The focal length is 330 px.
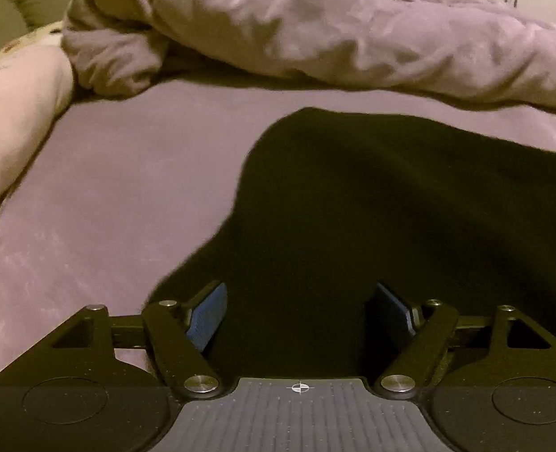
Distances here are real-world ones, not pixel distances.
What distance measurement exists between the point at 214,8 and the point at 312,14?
143 mm

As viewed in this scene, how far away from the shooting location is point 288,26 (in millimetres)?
413

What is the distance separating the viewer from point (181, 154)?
35.1 cm

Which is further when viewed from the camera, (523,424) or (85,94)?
(85,94)

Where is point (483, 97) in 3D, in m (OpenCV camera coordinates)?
(0.309, -0.192, 0.410)

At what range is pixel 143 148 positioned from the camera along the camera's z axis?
0.365m

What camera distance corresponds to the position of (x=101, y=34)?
446 mm

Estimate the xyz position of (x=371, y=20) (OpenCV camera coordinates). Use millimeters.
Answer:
(133, -299, 410)

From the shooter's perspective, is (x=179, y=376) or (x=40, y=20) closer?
(x=179, y=376)

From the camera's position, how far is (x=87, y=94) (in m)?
0.513

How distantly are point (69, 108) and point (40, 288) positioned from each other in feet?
1.330

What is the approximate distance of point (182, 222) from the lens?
276mm

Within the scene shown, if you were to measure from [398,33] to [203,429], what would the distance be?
1.659 ft

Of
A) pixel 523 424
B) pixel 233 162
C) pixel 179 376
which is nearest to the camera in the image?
pixel 523 424

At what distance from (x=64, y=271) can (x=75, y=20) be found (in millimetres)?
491

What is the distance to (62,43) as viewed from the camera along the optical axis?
1.480 feet

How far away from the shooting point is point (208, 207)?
11.35 inches
